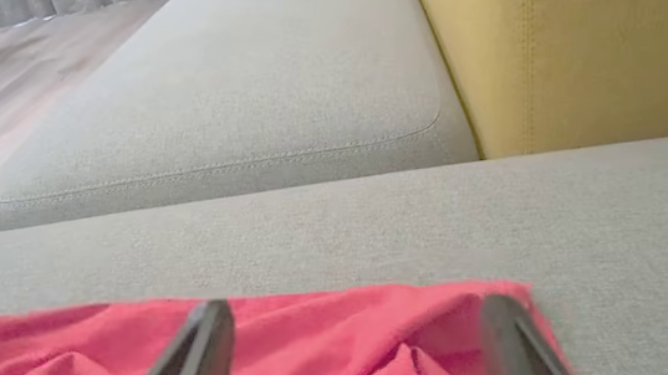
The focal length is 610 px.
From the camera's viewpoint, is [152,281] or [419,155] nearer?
[152,281]

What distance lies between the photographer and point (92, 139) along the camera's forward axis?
716 mm

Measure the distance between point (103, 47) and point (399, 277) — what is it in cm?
285.4

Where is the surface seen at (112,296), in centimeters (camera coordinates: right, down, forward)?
(-13.6, 6.7, 37.2)

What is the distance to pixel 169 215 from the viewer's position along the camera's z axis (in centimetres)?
48.1

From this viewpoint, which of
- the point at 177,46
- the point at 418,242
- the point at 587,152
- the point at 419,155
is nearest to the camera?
the point at 418,242

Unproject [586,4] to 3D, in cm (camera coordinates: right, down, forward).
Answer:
(20.3, -14.7, 50.9)

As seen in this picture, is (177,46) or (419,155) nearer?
(419,155)

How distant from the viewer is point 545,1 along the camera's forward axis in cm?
52.0

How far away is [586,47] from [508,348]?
49.1 centimetres

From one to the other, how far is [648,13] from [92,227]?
1.561 feet

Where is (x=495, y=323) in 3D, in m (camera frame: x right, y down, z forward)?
(0.027, 0.023, 0.099)

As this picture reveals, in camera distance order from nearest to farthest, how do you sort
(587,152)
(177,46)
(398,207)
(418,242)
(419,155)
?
(418,242)
(398,207)
(587,152)
(419,155)
(177,46)

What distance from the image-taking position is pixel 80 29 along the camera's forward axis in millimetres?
3378

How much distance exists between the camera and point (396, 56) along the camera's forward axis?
0.795m

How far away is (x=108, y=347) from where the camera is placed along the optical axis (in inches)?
10.26

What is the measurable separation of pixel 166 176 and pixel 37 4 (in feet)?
12.451

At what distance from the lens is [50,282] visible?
40.5cm

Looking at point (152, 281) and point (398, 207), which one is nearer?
point (152, 281)

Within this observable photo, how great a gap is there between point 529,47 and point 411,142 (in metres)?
0.149

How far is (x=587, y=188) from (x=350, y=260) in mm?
166

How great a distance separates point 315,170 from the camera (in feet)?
2.071

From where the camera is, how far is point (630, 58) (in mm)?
524
